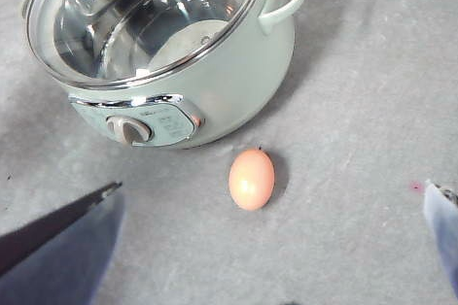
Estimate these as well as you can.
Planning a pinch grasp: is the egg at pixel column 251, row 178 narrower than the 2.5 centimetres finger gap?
nope

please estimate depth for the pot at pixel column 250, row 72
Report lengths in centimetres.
Close to 40.2 centimetres.

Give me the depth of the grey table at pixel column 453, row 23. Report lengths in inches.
Roughly 18.7 inches from the viewpoint.

